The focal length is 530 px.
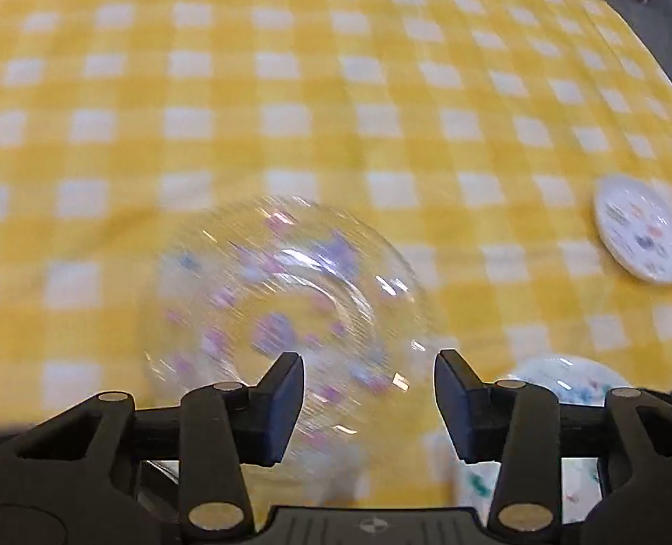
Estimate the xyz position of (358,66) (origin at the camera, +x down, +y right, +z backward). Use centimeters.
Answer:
(-15.5, 1.5, -37.8)

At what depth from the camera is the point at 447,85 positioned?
390mm

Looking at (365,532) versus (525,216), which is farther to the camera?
(525,216)

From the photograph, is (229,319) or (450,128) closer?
(229,319)

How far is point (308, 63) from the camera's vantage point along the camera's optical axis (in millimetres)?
368

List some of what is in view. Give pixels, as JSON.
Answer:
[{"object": "glass plate", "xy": [286, 304]}]

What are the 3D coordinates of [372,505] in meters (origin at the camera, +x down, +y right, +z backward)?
(0.116, 0.016, -0.243)

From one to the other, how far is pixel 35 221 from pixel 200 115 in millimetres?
126

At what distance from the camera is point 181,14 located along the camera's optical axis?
1.202 ft

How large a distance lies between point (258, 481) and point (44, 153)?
9.09 inches

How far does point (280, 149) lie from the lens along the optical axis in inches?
12.88

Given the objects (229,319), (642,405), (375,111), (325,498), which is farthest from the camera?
(375,111)

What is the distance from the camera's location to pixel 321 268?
0.963 ft

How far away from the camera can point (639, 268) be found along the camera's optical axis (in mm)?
339

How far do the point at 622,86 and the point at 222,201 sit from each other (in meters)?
0.418

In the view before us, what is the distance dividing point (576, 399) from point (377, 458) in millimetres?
124

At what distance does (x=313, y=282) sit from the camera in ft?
0.951

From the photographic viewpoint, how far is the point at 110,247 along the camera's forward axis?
0.898 feet
